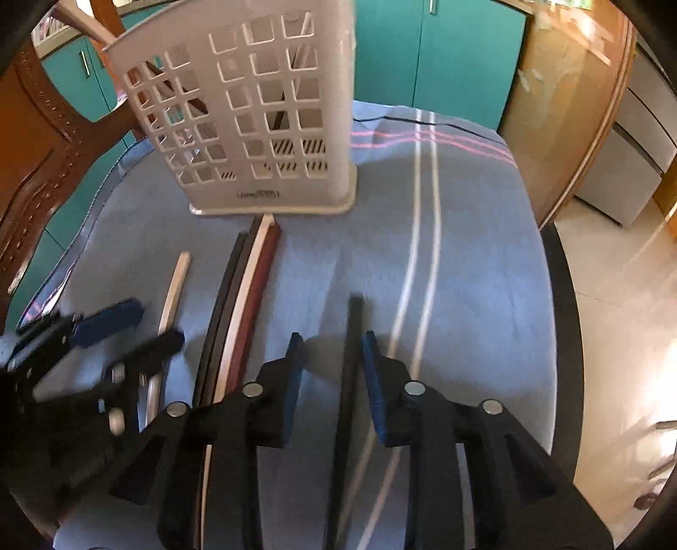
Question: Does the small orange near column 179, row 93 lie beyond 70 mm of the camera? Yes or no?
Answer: not in this picture

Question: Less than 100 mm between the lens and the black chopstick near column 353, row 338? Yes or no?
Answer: no

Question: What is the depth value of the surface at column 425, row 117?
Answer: 206 mm

